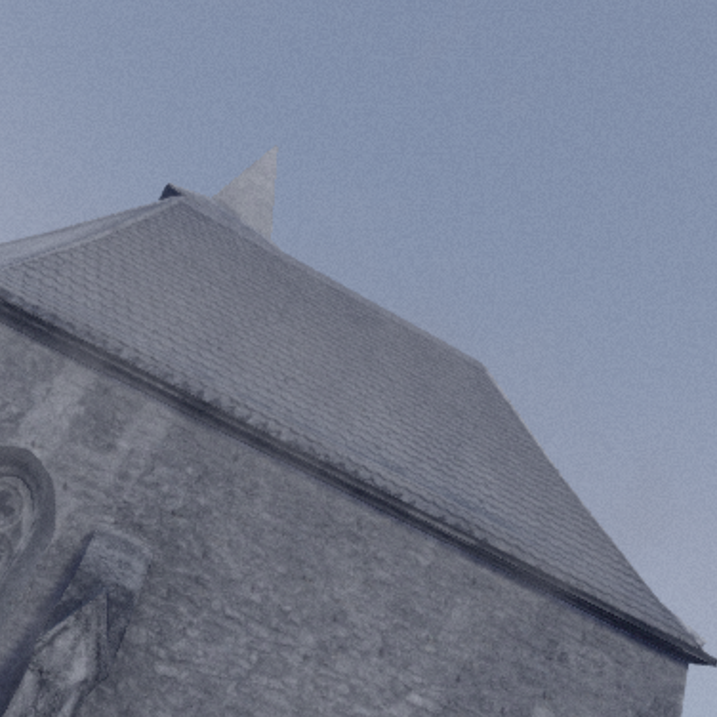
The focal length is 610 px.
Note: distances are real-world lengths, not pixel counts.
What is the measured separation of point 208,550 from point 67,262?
13.9ft

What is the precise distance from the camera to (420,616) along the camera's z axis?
688 centimetres

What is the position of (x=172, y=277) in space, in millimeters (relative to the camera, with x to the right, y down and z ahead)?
(-2777, -1159, 8983)

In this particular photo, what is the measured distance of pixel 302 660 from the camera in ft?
20.3

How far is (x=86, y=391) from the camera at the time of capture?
6.44m

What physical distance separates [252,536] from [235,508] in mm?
370

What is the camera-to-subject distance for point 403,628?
6.75m

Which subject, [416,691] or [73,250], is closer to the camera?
[416,691]

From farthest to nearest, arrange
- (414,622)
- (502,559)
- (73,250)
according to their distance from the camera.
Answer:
(73,250)
(502,559)
(414,622)

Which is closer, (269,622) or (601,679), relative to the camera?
(269,622)

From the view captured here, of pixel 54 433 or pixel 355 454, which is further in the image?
pixel 355 454

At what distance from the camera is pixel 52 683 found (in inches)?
171

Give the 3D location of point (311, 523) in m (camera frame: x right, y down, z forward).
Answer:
(-0.55, 1.92, 6.82)

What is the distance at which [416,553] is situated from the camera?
7.16 meters

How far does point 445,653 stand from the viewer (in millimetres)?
6828

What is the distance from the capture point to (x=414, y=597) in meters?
6.95

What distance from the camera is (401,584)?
695 centimetres

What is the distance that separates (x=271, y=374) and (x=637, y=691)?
612 centimetres

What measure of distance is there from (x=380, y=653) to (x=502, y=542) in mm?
2072

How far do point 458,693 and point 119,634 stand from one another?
3.96 meters

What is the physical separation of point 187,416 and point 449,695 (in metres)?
4.33

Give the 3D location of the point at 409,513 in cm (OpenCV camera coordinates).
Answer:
(58, 186, 713)

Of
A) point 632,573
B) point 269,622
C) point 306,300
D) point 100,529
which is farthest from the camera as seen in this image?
point 306,300
